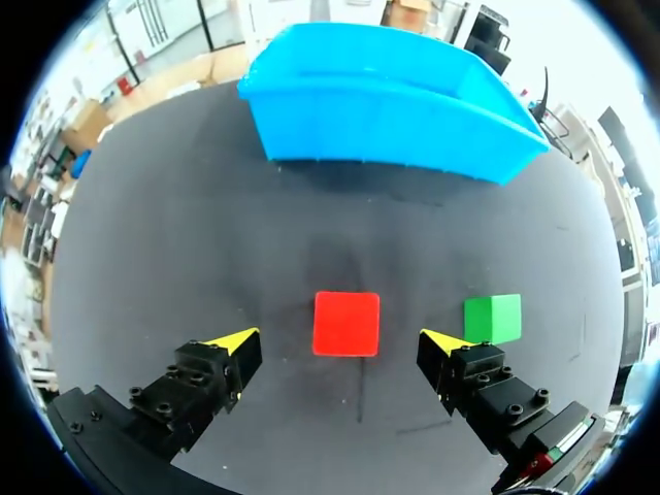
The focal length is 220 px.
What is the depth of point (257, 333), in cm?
11.1
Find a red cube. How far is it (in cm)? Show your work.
Location: (344, 315)
Edges: (313, 323), (378, 325)
Apparent size = √((378 − 313)² + (325 − 323)²) = 65 px
Physical size ≈ 2.9 cm
Depth = focal length × physical size ÷ apparent size = 220 × 2.9 ÷ 65 = 9.8 cm
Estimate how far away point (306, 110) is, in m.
0.107
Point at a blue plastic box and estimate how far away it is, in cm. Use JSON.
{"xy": [335, 92], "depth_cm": 9.3}
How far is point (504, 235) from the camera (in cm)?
14.8
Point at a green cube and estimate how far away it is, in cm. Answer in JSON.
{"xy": [493, 317], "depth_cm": 9.9}
